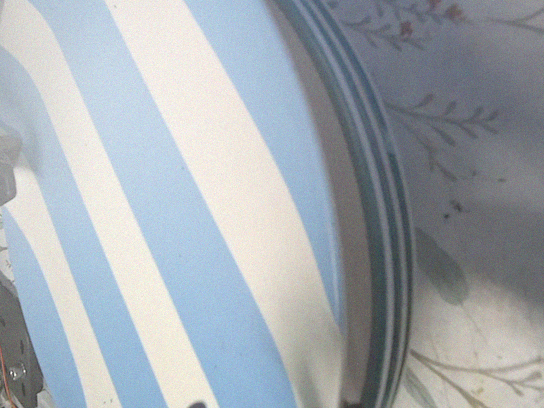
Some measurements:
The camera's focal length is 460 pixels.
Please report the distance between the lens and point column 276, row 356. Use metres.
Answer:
0.112
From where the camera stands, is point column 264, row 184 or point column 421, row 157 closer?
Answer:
point column 264, row 184
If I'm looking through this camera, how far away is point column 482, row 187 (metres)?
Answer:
0.120
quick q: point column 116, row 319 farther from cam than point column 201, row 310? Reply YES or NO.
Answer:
YES
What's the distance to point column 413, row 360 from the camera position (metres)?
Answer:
0.144
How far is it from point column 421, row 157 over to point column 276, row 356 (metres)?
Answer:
0.065
